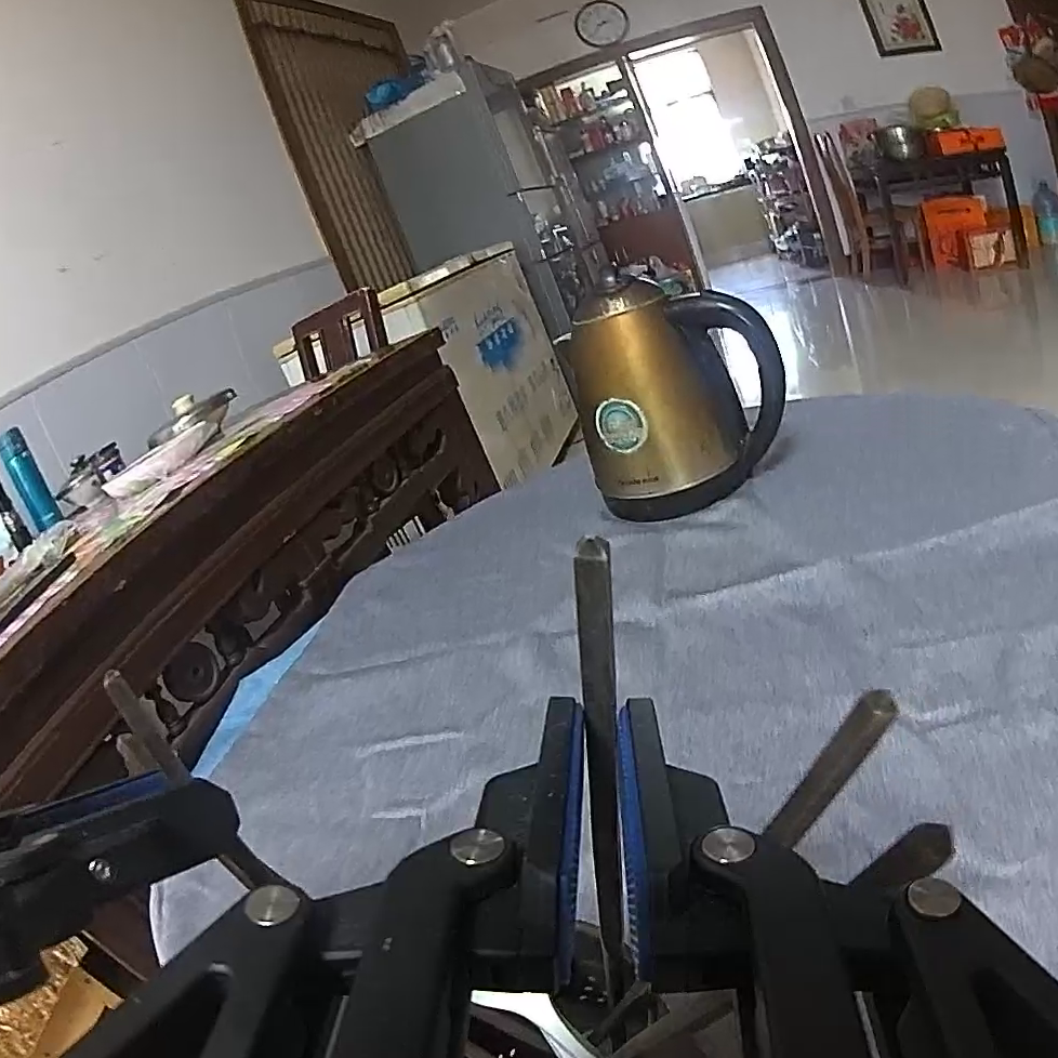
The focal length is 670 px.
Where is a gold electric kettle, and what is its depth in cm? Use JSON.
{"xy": [672, 446], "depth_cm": 57.8}
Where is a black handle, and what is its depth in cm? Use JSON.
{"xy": [708, 308], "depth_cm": 54.6}
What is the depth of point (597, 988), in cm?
17.6
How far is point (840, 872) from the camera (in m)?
0.26
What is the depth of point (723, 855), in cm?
7.4
